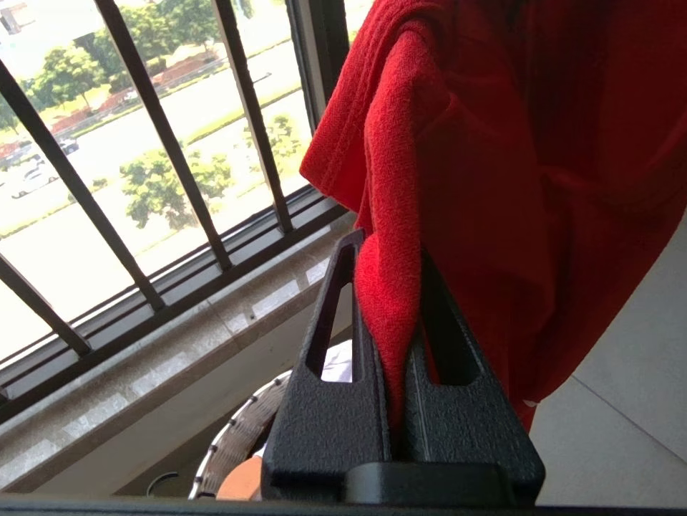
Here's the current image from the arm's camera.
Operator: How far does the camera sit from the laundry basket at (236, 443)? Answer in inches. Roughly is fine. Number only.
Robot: 24
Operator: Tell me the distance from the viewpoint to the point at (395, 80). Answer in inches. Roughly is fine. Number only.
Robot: 4
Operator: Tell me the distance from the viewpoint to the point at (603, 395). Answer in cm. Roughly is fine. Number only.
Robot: 93
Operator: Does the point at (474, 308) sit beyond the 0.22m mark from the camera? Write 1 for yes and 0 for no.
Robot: 0
